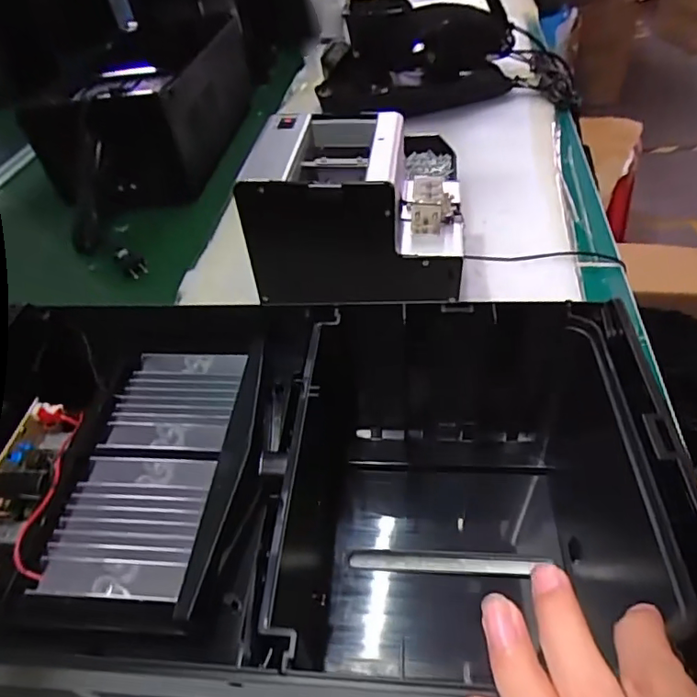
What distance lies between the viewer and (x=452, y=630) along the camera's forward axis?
0.967ft

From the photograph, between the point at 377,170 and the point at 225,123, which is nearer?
the point at 377,170

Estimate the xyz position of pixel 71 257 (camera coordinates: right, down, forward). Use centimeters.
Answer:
(-33.5, -11.0, 64.8)

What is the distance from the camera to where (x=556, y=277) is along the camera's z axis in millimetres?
523

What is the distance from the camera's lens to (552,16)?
1988 mm

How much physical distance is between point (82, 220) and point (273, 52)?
2.123ft

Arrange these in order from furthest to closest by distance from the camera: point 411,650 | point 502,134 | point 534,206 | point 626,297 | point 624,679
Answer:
point 502,134
point 534,206
point 626,297
point 411,650
point 624,679

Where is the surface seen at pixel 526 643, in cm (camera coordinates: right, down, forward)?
(5.6, 9.3, 16.6)

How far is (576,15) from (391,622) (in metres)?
2.491

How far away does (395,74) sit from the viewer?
0.808 metres

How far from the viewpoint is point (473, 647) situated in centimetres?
28.7

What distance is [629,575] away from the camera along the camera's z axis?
0.309 metres

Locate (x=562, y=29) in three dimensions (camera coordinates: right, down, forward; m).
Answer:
(0.800, -1.191, 2.013)

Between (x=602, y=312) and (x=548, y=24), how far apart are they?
7.046 feet

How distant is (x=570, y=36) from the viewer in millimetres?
2002

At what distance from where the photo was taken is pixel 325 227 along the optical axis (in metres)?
0.426

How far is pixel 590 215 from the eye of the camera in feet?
1.988

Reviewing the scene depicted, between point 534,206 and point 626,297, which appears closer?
point 626,297

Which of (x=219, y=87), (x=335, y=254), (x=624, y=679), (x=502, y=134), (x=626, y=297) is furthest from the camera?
(x=219, y=87)

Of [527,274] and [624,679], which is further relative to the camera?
[527,274]

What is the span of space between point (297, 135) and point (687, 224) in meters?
1.763

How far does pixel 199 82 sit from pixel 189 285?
38.1 centimetres

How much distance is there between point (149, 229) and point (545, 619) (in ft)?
2.120
